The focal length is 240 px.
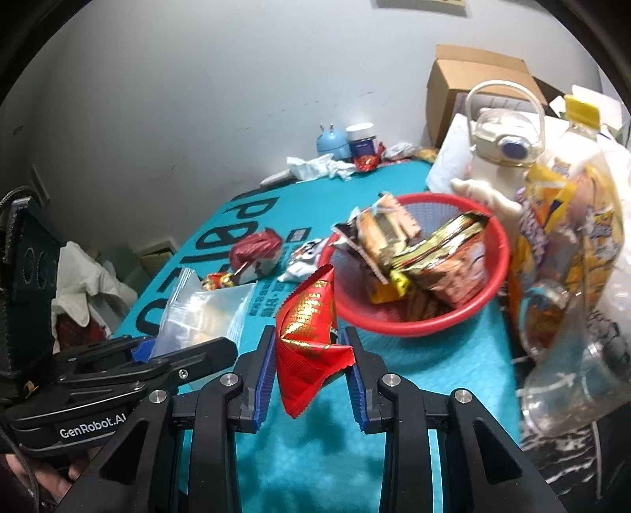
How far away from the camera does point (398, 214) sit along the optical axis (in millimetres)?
238

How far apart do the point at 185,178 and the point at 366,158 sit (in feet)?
2.080

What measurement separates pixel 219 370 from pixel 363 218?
165 mm

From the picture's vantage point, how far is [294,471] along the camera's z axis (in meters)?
0.138

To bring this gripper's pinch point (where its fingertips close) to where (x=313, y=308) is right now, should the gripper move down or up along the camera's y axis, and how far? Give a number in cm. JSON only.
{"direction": "up", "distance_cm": 1.8}

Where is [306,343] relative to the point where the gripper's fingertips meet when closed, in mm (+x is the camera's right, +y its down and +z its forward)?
(-3, -5, -28)

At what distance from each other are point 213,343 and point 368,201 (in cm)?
35.8

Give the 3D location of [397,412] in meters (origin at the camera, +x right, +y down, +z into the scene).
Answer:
(0.026, 0.043, 0.061)

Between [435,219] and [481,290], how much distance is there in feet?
0.403

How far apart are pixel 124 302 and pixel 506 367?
0.986m

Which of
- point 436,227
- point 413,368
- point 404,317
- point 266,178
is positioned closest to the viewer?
point 413,368

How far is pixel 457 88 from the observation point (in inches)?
10.49

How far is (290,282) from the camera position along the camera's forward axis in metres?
0.315

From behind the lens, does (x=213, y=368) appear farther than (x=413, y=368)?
No

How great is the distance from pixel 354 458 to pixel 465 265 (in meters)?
0.157

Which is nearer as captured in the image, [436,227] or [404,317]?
[404,317]

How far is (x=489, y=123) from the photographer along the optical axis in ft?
0.537

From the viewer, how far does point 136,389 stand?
0.226 feet

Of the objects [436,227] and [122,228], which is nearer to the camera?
[436,227]

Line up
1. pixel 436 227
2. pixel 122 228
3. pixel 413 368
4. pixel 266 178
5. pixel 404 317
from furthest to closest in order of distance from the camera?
1. pixel 122 228
2. pixel 266 178
3. pixel 436 227
4. pixel 404 317
5. pixel 413 368

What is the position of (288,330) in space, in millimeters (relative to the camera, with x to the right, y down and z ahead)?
(-10, 28, 107)

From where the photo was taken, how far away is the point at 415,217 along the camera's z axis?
25.6 centimetres

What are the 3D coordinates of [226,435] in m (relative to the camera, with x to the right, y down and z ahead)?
(-0.024, 0.047, 0.054)

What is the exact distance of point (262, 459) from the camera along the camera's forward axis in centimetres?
15.1

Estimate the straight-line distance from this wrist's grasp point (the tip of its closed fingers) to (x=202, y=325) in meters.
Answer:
0.067

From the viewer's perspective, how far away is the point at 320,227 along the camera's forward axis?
39.3 cm

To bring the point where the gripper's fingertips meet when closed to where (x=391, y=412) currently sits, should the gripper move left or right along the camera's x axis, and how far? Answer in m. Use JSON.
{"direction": "right", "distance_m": 0.025}
